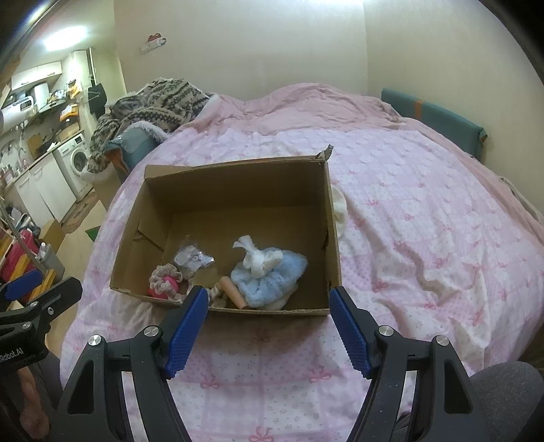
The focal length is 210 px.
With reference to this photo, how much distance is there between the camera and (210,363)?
219mm

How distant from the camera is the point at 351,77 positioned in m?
1.292

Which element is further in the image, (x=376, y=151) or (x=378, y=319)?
(x=376, y=151)

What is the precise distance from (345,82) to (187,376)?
197.9 cm

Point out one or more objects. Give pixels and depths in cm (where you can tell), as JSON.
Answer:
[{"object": "clear plastic packet", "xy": [194, 258]}, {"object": "white knotted cloth", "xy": [255, 257], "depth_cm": 24.8}, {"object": "open cardboard box", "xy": [238, 190], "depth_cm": 31.4}, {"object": "light blue fluffy cloth", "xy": [272, 275], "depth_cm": 24.4}, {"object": "tan cylinder", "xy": [235, 292], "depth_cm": 24.9}]

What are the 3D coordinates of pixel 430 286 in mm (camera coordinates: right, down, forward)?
(243, 77, 243)

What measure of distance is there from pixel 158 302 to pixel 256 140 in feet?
2.531

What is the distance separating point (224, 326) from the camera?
0.836ft

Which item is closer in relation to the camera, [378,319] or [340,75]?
[378,319]

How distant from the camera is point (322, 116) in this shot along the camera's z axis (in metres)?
1.038

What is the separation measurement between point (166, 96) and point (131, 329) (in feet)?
3.160

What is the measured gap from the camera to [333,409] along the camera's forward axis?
15.3cm

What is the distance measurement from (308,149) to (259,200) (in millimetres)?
399

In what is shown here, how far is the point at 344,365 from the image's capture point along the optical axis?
7.53 inches

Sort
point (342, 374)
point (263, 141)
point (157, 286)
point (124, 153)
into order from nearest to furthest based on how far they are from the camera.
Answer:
point (342, 374)
point (157, 286)
point (124, 153)
point (263, 141)

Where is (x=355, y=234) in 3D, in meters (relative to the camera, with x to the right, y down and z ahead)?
(0.155, -0.003, 0.361)

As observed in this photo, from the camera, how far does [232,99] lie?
1271 mm

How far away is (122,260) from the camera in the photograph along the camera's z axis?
0.238 m
